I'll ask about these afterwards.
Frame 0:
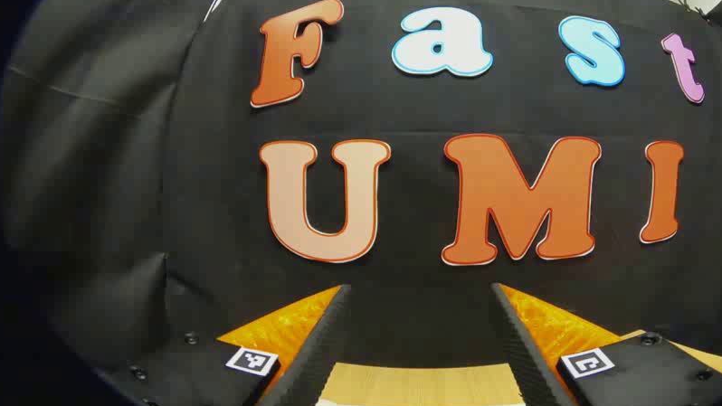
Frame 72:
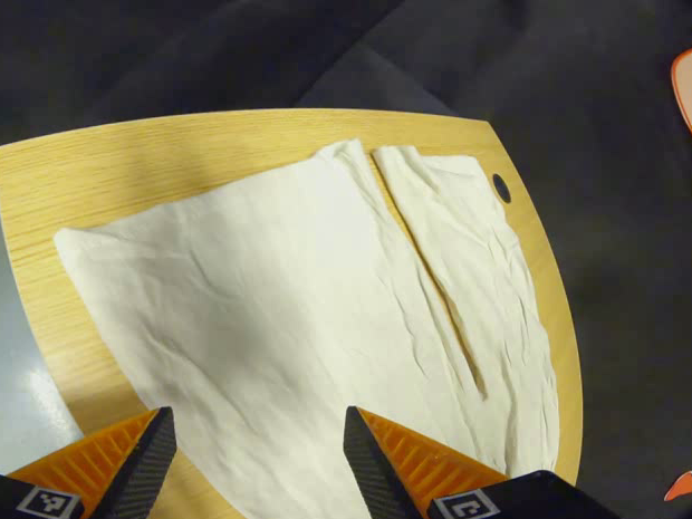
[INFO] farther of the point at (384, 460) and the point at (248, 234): The point at (248, 234).
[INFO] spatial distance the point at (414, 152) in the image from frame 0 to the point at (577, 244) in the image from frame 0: 17.4 in.
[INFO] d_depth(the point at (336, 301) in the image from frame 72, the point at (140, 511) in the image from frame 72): 7.5 in.
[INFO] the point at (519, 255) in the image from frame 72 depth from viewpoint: 18.9 in.
